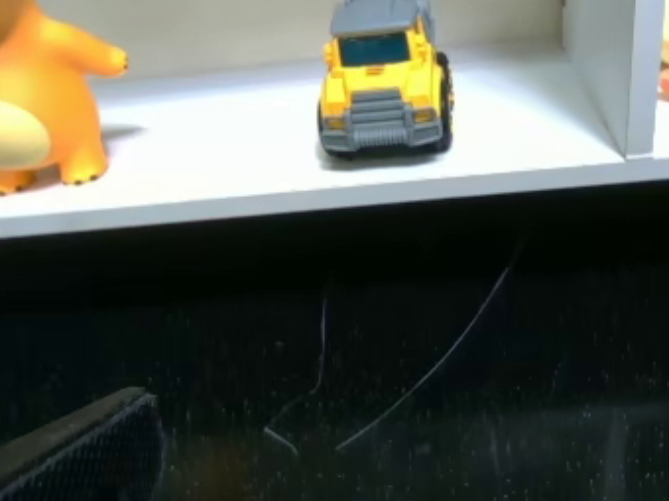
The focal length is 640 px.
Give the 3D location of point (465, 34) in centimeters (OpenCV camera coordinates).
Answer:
(9.5, -15.6, 44.9)

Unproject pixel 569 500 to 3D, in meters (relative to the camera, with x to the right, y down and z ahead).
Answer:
(0.095, 0.102, 0.248)

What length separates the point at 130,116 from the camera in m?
0.43

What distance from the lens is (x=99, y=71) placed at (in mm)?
359

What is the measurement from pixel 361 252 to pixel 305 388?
0.396ft

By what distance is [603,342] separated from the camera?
0.32 m

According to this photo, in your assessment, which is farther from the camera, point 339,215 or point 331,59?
point 339,215

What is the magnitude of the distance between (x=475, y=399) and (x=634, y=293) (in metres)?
0.12

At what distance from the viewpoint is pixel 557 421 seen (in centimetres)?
28.1

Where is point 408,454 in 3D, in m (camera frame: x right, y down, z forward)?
(0.034, 0.091, 0.283)

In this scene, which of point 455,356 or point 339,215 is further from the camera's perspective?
point 339,215

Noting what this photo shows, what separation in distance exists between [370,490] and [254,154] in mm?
183

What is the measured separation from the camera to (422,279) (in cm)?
38.8

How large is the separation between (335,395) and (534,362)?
102mm

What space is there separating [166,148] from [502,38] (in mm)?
245

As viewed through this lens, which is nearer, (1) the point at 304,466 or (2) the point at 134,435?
(2) the point at 134,435

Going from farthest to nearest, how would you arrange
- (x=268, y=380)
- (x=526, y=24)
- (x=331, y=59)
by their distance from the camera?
1. (x=526, y=24)
2. (x=268, y=380)
3. (x=331, y=59)

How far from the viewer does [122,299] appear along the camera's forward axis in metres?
0.43

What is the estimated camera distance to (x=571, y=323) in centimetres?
33.2

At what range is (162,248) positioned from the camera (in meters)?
0.47

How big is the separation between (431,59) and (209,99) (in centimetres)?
18.1

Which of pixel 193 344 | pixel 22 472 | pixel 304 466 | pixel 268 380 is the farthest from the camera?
pixel 193 344

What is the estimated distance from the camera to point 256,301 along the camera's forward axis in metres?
0.40
